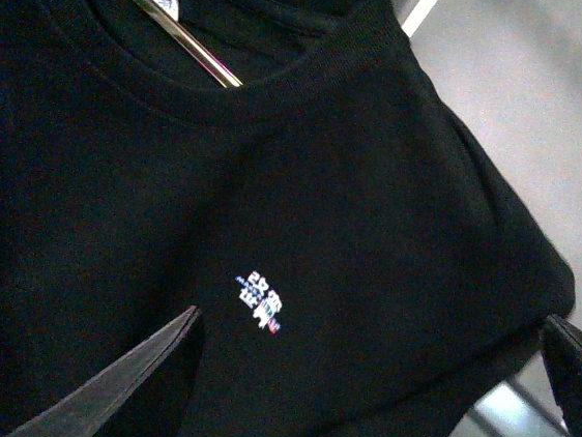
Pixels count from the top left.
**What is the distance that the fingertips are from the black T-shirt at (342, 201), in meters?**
0.118 m

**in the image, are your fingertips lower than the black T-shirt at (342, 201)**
yes

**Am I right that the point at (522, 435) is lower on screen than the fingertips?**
yes

